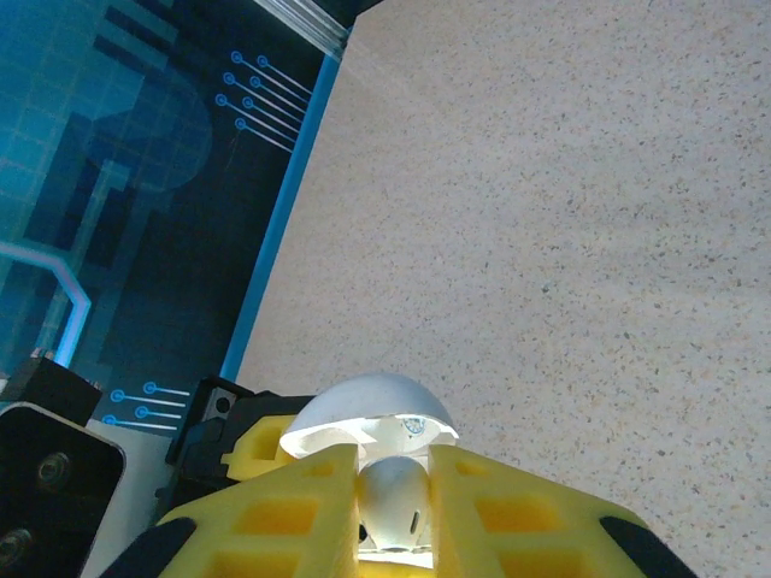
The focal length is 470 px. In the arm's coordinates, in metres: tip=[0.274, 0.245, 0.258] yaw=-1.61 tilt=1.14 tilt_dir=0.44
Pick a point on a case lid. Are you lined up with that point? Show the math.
Case lid: pixel (374, 410)
Where the gripper would land if lowered vertically: (725, 506)
Error right in the picture ≈ -0.006 m
Error up in the picture ≈ 0.013 m
Picture right, in the arm's axes = (cos(yaw), sin(yaw)) = (cos(-1.61), sin(-1.61)) = (-0.039, -0.999)
Picture up, in the arm's axes = (-sin(yaw), cos(yaw)) = (0.999, -0.039)
Move = error right × picture right + error up × picture up = -0.006 × (-0.039, -0.999) + 0.013 × (0.999, -0.039) = (0.013, 0.005) m
Target = tip + move = (0.274, 0.245) + (0.013, 0.005) = (0.287, 0.250) m
Distance to move = √(0.013² + 0.005²) = 0.014 m
Lined up (within 0.02 m)? 0.014 < 0.02, so yes
